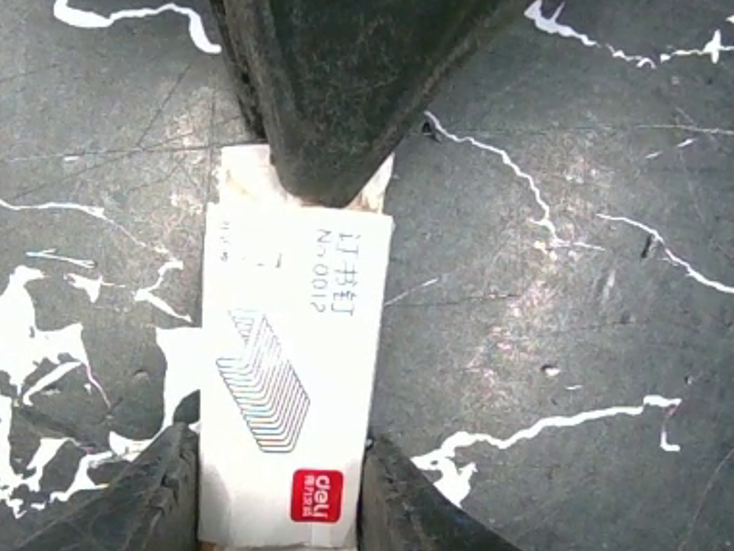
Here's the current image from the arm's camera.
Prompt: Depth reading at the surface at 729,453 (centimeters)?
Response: Approximately 15.9 centimeters

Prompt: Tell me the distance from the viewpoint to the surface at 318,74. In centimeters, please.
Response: Approximately 10.9 centimeters

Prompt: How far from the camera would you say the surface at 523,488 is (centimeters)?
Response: Approximately 15.4 centimeters

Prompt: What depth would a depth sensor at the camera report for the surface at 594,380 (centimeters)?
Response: Approximately 15.6 centimeters

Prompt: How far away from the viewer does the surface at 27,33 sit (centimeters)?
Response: Approximately 14.6 centimeters

